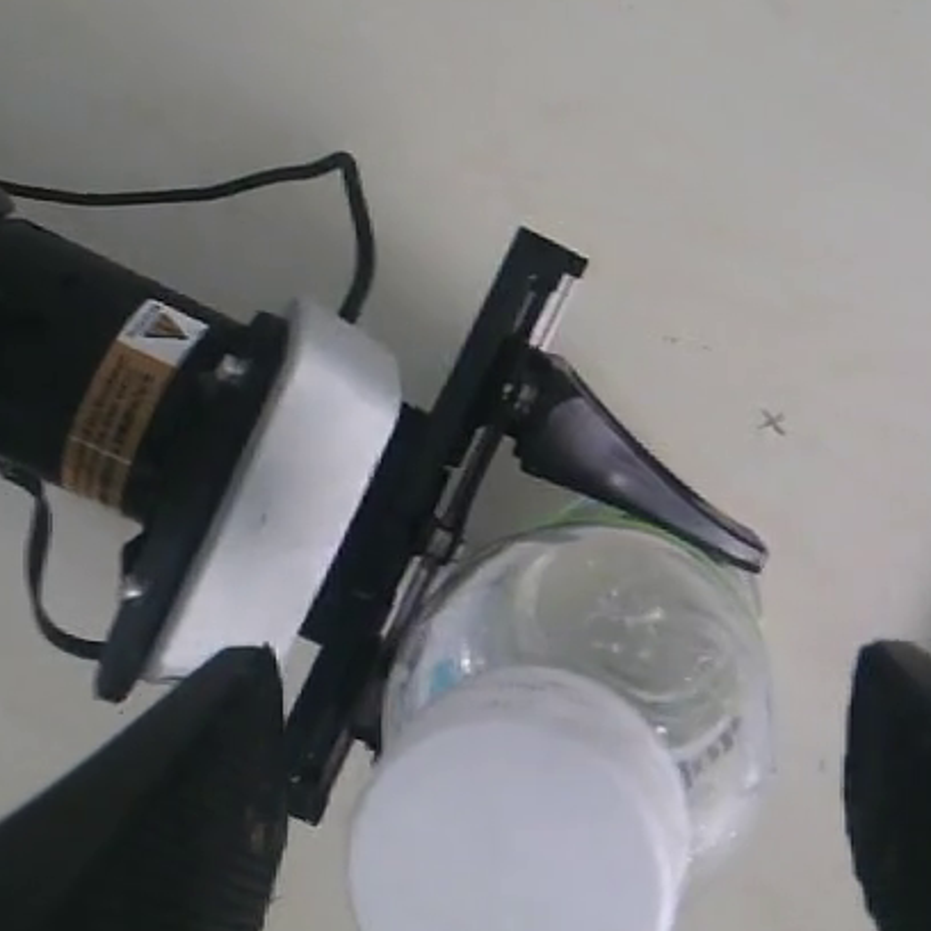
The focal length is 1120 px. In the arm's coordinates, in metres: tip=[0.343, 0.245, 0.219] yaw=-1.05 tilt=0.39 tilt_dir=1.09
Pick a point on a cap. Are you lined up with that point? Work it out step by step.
Cap: at (519, 838)
Where the gripper would land: (594, 691)
Error right in the picture ≈ -0.007 m
Error up in the picture ≈ -0.014 m
Picture right, in the arm's axes = (cos(yaw), sin(yaw)) = (cos(-1.05), sin(-1.05)) = (0.498, -0.867)
Picture up, in the arm's axes = (-sin(yaw), cos(yaw)) = (0.867, 0.498)
Move = error right × picture right + error up × picture up = -0.007 × (0.498, -0.867) + (-0.014) × (0.867, 0.498) = (-0.016, -0.001) m
Goal = tip + move = (0.343, 0.245) + (-0.016, -0.001) = (0.327, 0.244) m
Distance to move = √((-0.016)² + (-0.001)²) = 0.016 m
Lined up (within 0.02 m)? 0.016 < 0.02, so yes
